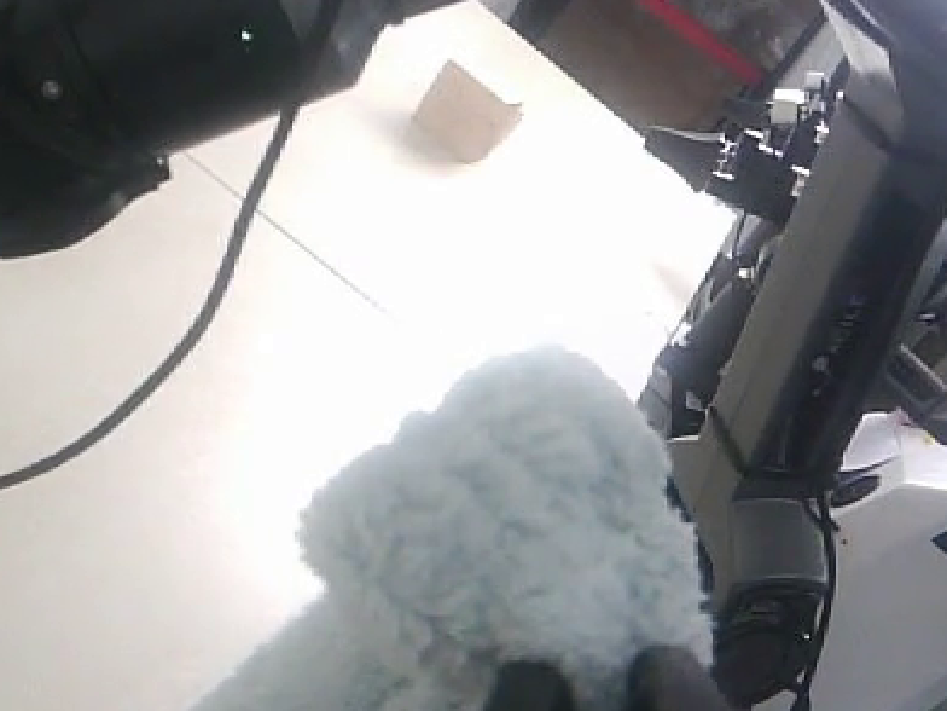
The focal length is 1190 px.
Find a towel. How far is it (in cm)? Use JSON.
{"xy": [518, 492], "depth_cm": 12.0}
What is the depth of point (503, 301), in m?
1.03
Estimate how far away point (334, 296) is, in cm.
83.2
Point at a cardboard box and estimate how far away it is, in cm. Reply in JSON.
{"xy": [462, 105], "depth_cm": 128.0}
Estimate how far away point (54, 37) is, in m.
0.32
